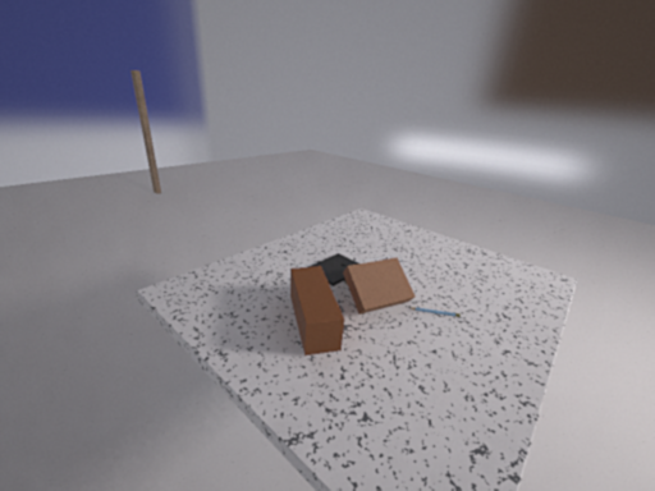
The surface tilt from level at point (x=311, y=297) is 0°.
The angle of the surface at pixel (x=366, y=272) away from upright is 56°.
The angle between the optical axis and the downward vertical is 64°.
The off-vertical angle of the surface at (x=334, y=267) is 89°.
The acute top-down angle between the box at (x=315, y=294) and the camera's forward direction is 16°.
